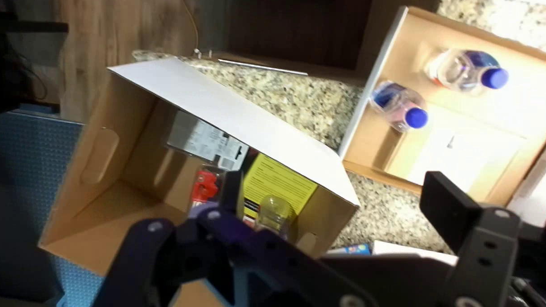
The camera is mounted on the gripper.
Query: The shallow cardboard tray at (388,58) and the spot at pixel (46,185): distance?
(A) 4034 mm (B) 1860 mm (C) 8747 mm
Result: B
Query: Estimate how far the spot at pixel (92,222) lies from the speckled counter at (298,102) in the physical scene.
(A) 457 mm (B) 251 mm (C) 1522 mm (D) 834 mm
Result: A
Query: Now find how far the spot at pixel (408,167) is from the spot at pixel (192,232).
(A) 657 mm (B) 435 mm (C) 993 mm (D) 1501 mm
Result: A
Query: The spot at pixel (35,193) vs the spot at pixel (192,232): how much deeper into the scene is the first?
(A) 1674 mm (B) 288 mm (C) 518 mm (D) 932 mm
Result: A
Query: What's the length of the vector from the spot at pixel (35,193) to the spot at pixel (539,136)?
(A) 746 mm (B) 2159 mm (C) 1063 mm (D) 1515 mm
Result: B
